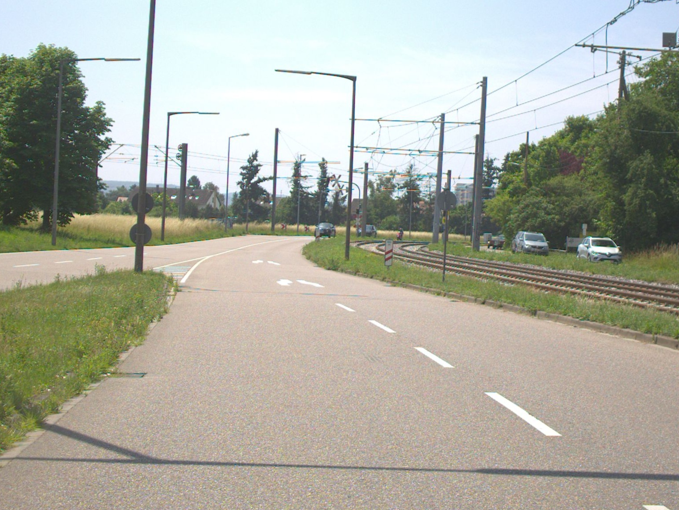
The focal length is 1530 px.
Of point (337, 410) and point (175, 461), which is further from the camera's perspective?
point (337, 410)

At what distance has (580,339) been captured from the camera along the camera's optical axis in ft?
74.0

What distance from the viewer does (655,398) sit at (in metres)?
14.3

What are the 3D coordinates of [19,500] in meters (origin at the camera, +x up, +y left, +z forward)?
(-1.34, 1.76, 8.44)

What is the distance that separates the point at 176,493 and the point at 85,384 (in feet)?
16.9

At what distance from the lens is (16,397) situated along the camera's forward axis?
11.3 meters

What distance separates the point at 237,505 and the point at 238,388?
20.6 feet

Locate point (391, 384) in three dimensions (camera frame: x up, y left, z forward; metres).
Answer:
(-1.28, -0.52, 15.34)

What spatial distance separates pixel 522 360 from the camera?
18.6 meters

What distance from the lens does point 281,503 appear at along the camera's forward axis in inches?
333

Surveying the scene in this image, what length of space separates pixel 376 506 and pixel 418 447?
7.60 feet

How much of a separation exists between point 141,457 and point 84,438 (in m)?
1.00

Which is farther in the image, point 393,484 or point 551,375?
point 551,375

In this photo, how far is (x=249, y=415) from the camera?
41.0ft

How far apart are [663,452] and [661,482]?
54.6 inches

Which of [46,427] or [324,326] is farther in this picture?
[324,326]

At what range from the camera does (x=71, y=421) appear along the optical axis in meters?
11.9

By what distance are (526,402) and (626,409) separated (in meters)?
0.93

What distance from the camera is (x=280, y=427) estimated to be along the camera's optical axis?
1179 centimetres

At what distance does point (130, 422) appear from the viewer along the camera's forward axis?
11.9 m

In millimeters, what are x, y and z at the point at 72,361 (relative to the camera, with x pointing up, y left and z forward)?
(-1051, 2655, 15208)

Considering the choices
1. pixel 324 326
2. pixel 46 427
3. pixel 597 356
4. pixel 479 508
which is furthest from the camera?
pixel 324 326

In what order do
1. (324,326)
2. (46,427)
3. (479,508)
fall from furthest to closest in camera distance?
1. (324,326)
2. (46,427)
3. (479,508)
